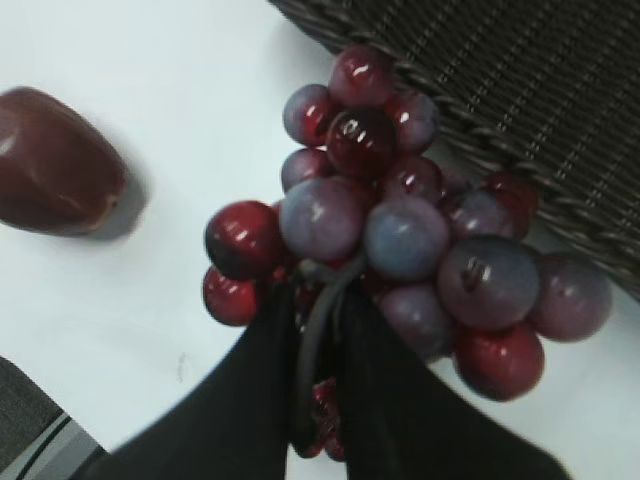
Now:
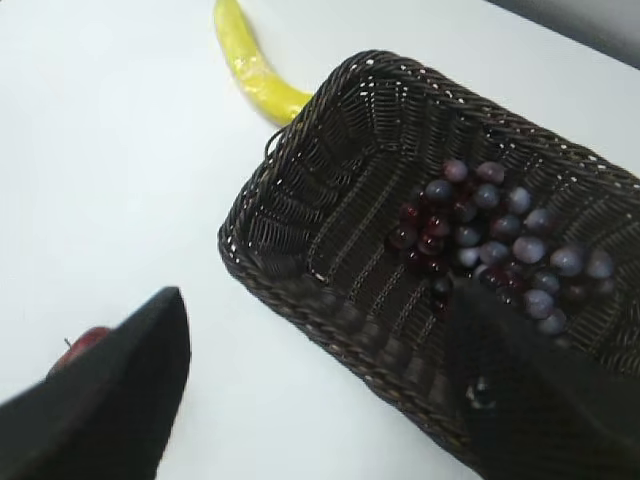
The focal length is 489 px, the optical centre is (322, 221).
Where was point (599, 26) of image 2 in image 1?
out of view
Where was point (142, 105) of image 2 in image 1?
out of view
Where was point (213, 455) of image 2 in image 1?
[184, 238]
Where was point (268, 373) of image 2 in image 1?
[265, 142]
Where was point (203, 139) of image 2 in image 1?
out of view
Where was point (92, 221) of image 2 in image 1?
out of view
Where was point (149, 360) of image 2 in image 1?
on the gripper
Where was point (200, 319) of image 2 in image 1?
[174, 67]
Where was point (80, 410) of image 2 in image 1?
on the gripper
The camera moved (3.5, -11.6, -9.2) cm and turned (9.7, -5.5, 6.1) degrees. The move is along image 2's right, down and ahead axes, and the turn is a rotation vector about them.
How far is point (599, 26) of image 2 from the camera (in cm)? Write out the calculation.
In image 1: out of view, so can't triangulate
Depth by eye ~ 47.5 cm
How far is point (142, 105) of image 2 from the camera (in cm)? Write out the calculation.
In image 1: out of view, so can't triangulate
Depth by eye ~ 49.2 cm
